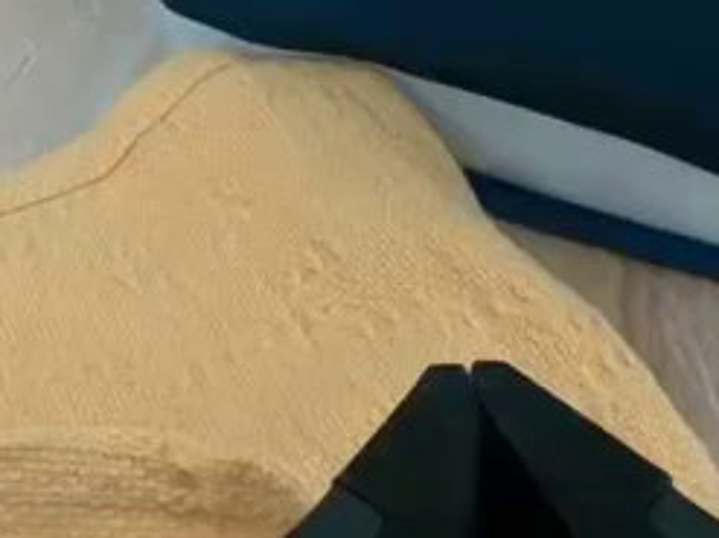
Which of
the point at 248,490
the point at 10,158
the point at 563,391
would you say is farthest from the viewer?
the point at 10,158

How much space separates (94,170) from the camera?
22.1 centimetres

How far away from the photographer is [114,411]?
0.183 metres

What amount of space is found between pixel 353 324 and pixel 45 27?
142 mm

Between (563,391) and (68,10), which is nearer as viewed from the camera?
(563,391)

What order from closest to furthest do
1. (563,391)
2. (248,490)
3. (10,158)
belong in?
(248,490) < (563,391) < (10,158)

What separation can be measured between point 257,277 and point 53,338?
0.043 m

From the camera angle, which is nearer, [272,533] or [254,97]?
[272,533]

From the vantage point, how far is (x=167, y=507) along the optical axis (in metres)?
0.139

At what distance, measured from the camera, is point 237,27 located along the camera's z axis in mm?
223

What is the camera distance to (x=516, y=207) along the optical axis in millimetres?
247

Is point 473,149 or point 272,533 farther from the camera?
point 473,149

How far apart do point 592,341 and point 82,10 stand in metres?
0.181

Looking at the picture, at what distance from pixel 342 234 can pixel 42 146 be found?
87 mm

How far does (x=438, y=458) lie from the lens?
7.9cm

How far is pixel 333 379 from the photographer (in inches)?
7.28

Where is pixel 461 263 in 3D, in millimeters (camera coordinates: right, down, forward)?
(21, -1, 193)

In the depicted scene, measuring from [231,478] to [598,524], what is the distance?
8.1cm

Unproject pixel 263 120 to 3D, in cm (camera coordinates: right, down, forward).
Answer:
(-2.2, -3.4, 21.6)

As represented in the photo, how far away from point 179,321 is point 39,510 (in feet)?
0.219

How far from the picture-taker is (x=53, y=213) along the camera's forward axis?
0.703 feet

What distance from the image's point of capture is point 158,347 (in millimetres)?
193

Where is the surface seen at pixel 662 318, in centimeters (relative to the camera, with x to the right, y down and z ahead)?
(7.6, 1.2, 23.9)
